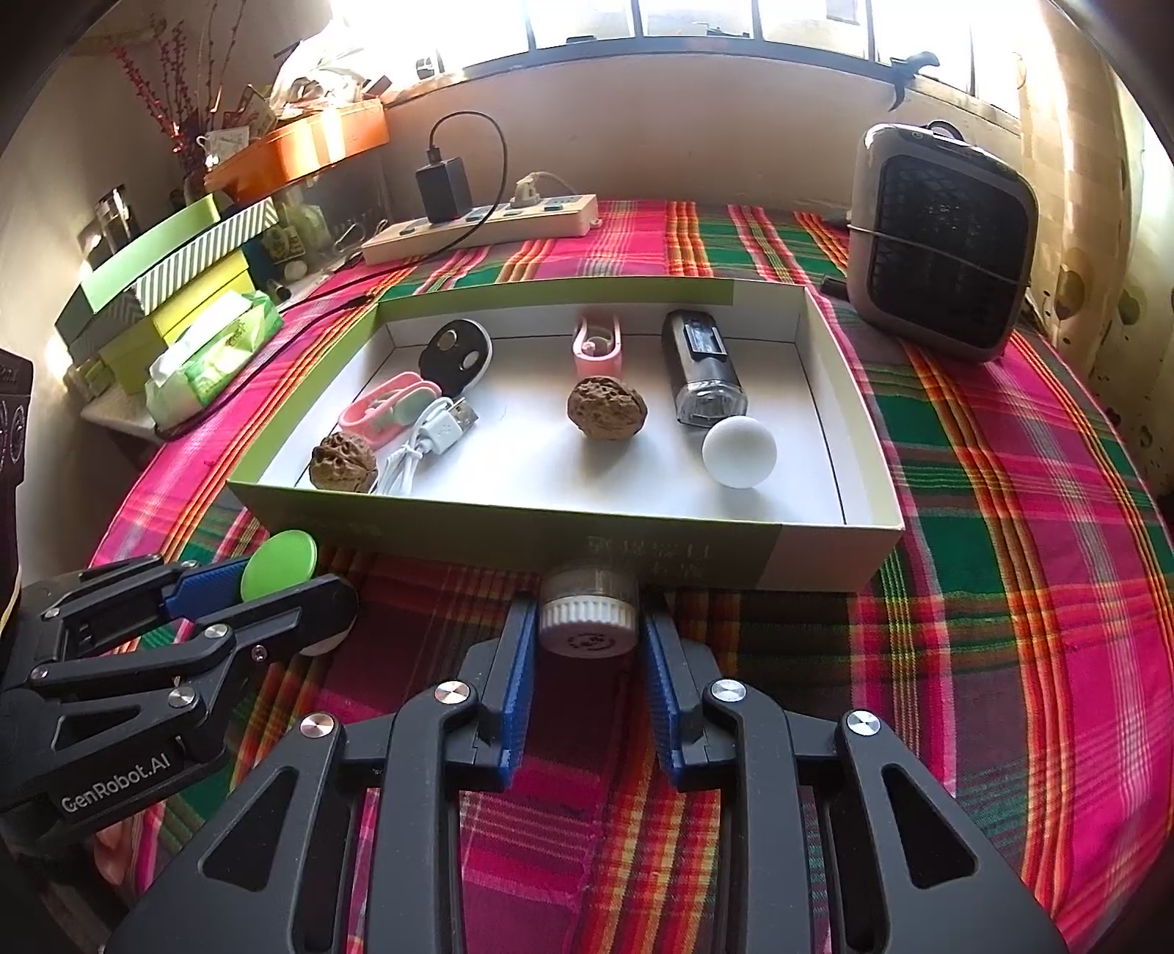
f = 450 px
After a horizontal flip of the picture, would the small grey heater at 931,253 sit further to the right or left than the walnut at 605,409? left
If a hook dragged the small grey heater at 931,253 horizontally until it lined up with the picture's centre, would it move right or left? left
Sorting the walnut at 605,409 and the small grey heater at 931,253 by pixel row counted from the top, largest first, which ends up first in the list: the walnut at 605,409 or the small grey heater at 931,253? the walnut
